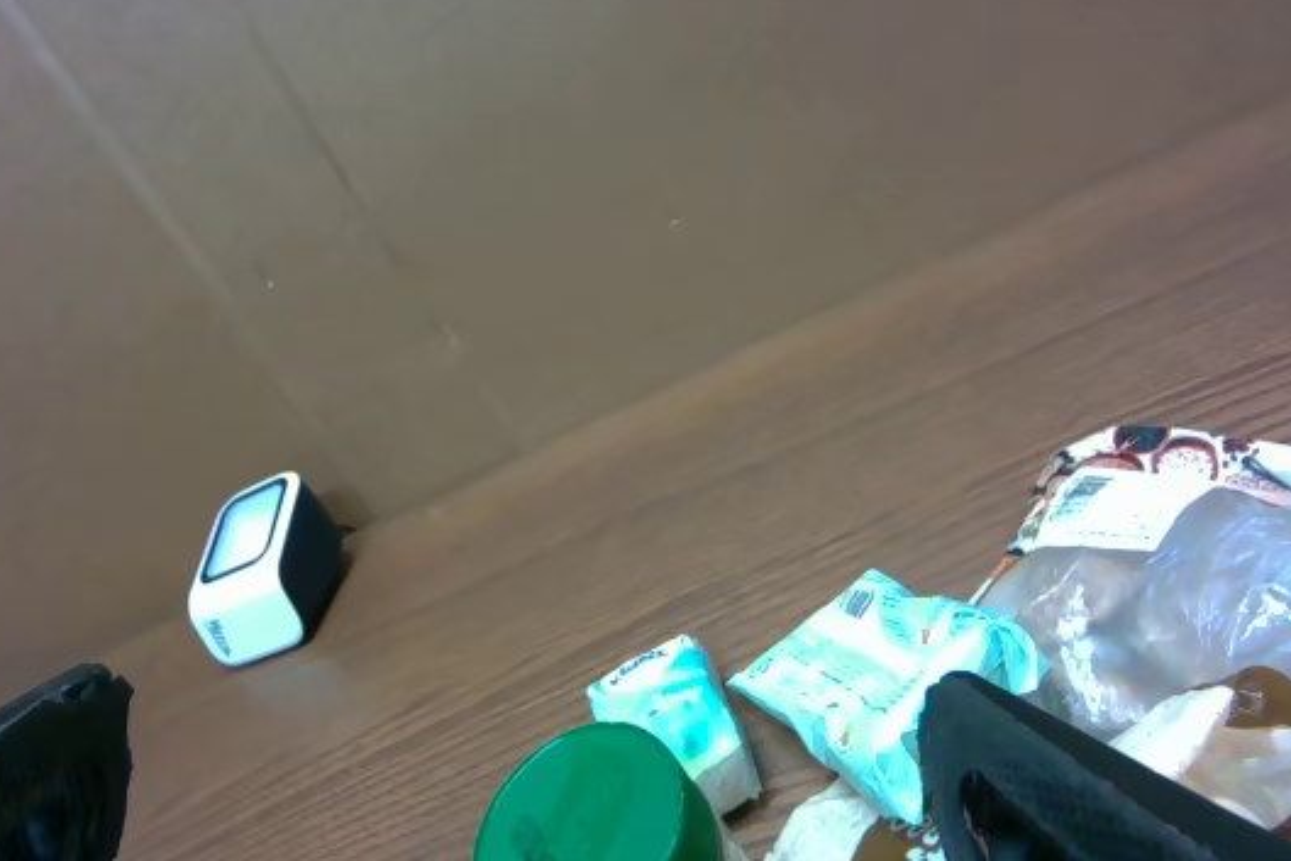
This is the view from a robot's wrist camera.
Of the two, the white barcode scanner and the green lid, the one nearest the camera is the green lid.
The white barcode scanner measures 12.5 cm across.
